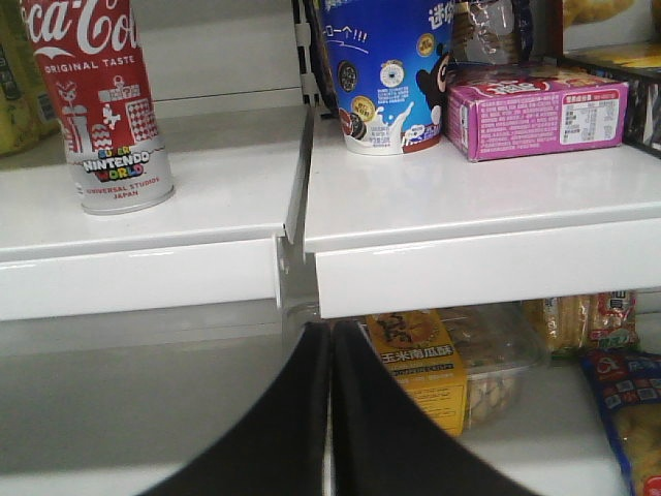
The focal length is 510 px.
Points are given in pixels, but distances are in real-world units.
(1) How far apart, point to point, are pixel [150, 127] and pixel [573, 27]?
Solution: 37.4 centimetres
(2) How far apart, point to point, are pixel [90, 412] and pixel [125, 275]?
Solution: 41.8 centimetres
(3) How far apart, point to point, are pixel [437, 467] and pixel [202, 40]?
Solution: 54.5 centimetres
